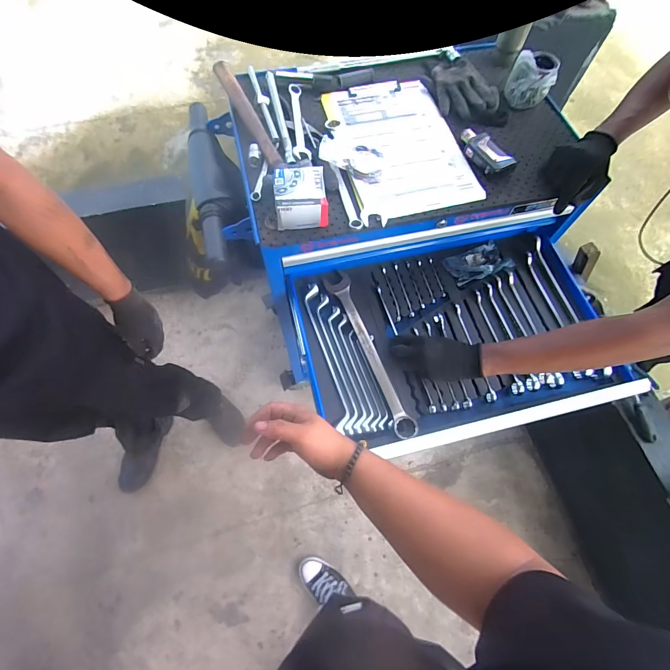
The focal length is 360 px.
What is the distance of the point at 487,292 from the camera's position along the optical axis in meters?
0.763

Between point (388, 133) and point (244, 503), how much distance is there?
46.22 inches

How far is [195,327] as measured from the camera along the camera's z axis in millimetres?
1623

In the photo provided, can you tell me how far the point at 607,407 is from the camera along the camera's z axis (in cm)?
106.7

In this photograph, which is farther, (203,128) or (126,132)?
(126,132)

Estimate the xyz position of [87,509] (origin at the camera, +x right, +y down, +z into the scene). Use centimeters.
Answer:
(-87.4, 61.4, 127.7)

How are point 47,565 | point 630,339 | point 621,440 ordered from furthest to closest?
point 47,565, point 621,440, point 630,339

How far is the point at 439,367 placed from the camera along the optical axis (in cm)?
63.4

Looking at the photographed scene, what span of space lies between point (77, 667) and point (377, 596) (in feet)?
3.026

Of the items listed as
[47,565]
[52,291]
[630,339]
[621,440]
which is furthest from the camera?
[47,565]

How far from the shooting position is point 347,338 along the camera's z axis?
2.348 feet

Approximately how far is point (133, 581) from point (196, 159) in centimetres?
128.5

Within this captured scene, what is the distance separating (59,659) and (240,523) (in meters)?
0.618

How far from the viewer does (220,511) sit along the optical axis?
48.18 inches

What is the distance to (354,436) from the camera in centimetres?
63.6

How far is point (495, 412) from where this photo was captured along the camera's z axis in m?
0.678

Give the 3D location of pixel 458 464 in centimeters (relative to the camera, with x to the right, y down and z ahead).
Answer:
(47.9, 50.0, 140.0)

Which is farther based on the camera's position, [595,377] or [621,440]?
[621,440]

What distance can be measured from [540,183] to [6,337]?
96.1 cm

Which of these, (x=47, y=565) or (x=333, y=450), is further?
(x=47, y=565)

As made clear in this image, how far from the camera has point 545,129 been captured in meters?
0.747

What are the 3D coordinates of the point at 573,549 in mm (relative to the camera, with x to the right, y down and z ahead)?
(852, 769, 1296)

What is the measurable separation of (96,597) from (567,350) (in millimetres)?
1479
